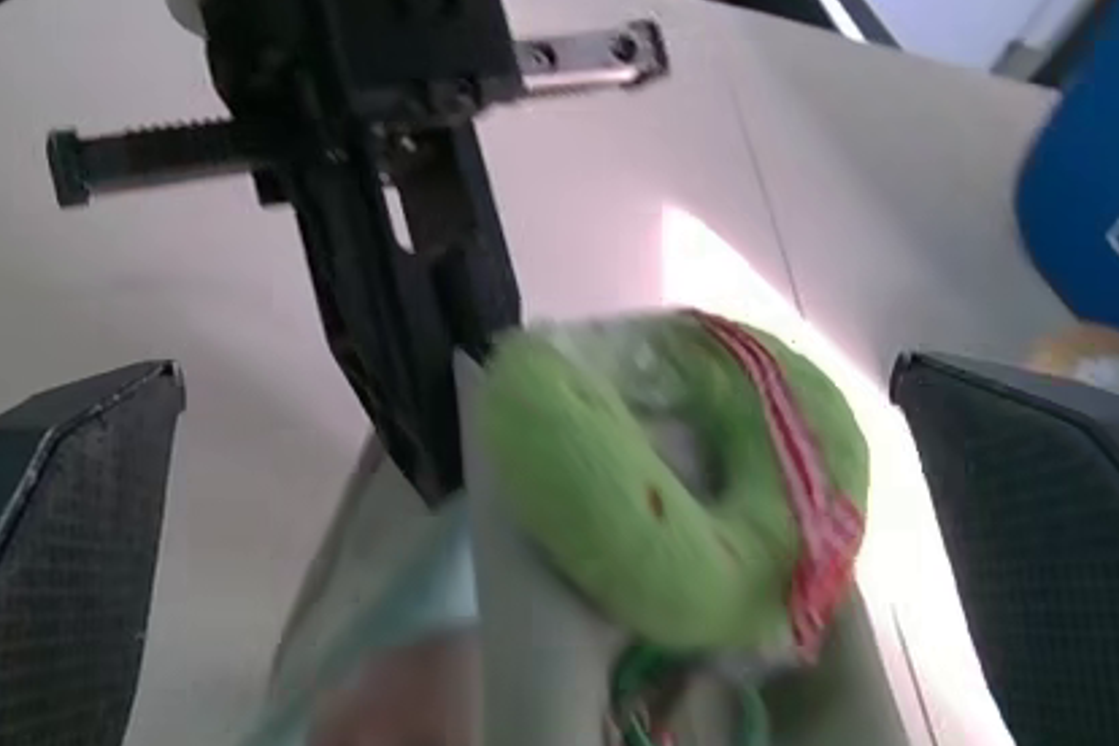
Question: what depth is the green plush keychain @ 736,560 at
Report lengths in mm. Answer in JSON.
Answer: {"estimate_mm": 108}

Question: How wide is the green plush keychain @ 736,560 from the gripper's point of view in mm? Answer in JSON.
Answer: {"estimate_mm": 40}

